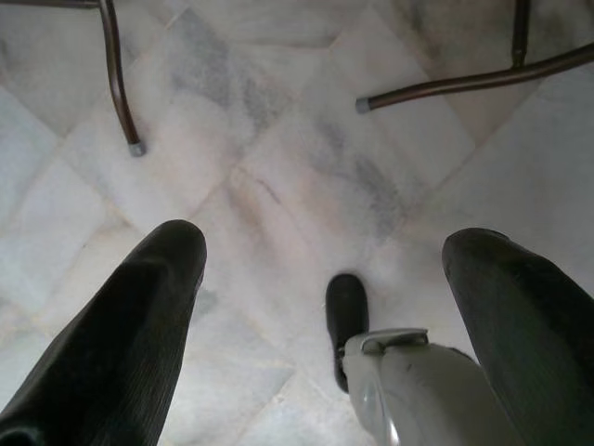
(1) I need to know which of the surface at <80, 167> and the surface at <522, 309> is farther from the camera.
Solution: The surface at <80, 167>
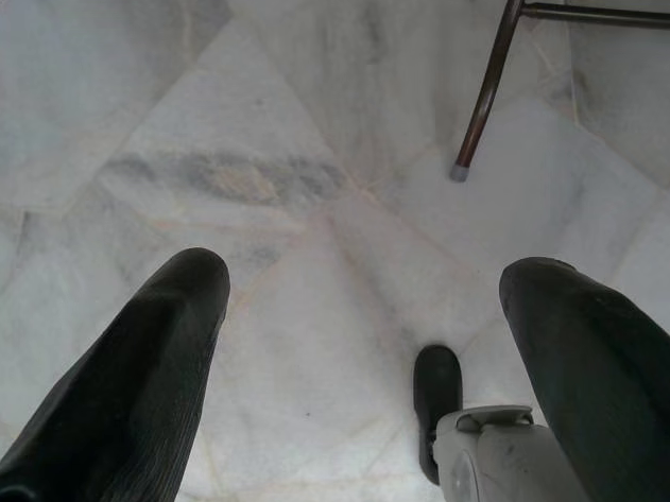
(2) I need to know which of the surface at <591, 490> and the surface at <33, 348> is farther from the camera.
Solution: The surface at <33, 348>
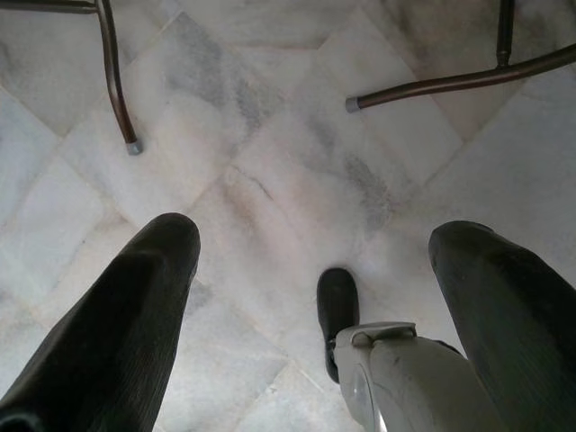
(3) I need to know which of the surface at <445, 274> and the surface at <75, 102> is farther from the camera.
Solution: The surface at <75, 102>
